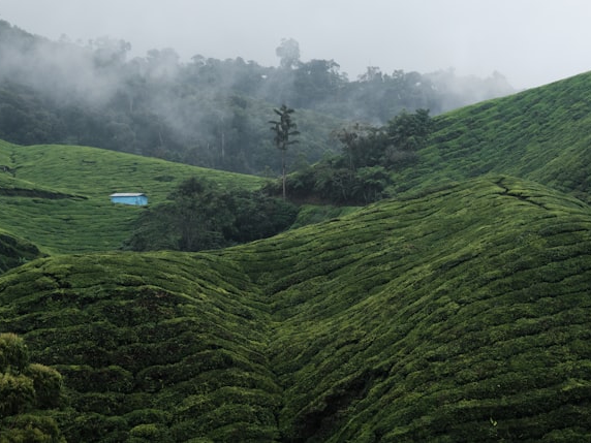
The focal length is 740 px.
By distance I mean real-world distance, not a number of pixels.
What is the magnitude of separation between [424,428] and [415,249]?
82.6 feet

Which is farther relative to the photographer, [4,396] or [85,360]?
[85,360]

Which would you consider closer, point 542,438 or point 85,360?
point 542,438

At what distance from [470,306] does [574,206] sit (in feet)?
77.4

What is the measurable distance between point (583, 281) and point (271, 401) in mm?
18010

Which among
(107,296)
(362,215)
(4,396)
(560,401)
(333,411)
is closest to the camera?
(4,396)

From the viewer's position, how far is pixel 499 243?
4701cm

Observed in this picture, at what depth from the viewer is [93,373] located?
37.8 meters

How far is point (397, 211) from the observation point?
223ft

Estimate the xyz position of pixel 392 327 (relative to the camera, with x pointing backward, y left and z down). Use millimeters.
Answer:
(-41720, -5459, 6006)

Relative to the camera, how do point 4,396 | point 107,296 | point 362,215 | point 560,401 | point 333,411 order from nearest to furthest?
point 4,396, point 560,401, point 333,411, point 107,296, point 362,215

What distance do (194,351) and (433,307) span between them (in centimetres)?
1361

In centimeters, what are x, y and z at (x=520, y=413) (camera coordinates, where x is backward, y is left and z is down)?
(-3133, -958, 819)

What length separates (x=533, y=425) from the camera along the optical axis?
100.0 ft

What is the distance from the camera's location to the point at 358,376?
38.5 metres

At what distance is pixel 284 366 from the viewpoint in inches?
1706

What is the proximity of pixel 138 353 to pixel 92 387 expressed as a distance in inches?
143

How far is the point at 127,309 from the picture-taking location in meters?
43.7

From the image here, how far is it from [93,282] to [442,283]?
21472 mm

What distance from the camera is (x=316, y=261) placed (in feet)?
195

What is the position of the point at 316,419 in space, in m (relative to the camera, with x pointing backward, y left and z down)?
(-37.11, -1.07, 9.92)

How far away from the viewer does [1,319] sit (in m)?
42.1

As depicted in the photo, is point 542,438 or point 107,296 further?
point 107,296
